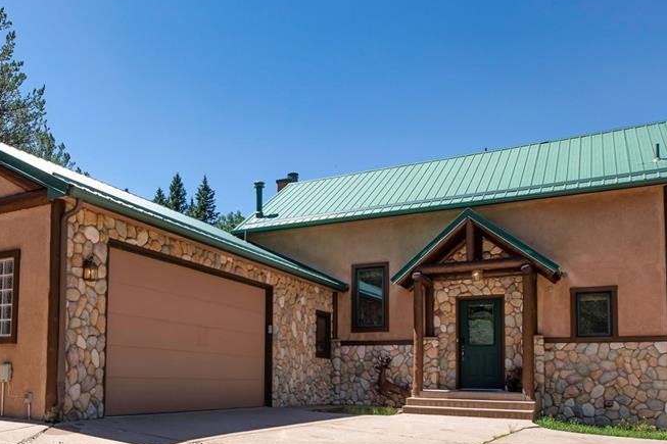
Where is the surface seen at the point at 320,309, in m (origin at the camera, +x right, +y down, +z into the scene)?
(-0.35, 2.18, 15.40)

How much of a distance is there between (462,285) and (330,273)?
3.36m

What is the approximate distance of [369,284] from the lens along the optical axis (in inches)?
624

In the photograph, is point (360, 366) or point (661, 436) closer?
point (661, 436)

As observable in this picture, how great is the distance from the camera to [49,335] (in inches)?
292

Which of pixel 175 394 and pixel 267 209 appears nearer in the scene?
pixel 175 394

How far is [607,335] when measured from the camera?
43.9 feet

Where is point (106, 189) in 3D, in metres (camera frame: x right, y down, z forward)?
(-3.98, -0.58, 10.63)

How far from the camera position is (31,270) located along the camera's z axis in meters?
7.84

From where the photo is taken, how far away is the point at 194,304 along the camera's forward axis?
10.5m

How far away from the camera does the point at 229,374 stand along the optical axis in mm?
11461

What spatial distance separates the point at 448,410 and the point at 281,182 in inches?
405

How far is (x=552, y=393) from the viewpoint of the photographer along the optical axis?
13.5m

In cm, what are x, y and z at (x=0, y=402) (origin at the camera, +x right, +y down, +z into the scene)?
(-443, 241, 776)

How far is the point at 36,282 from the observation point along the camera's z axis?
771 centimetres

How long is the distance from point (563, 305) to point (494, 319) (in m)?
1.44

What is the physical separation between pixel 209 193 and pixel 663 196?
43928mm

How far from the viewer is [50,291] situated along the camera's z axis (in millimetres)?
7492

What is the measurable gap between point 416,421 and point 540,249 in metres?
5.32

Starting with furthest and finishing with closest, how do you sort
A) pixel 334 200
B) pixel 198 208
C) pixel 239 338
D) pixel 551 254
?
pixel 198 208 > pixel 334 200 > pixel 551 254 > pixel 239 338

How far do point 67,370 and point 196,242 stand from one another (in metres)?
3.49

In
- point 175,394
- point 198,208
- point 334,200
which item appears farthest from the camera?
point 198,208
